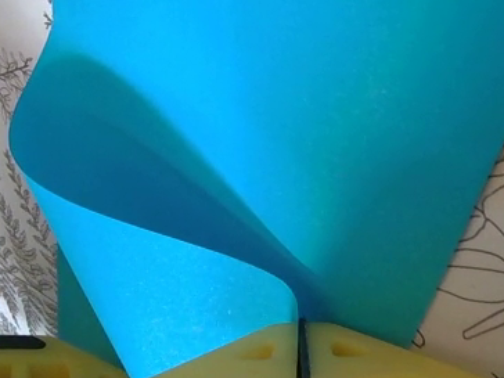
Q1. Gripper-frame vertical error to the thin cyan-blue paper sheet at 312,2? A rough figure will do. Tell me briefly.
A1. 58 mm up.

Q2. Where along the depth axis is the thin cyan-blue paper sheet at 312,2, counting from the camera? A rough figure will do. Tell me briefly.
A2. The camera is 72 mm from the thin cyan-blue paper sheet at 312,2.

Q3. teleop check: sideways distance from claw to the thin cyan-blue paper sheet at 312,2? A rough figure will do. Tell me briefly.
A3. Close to 1 mm right.

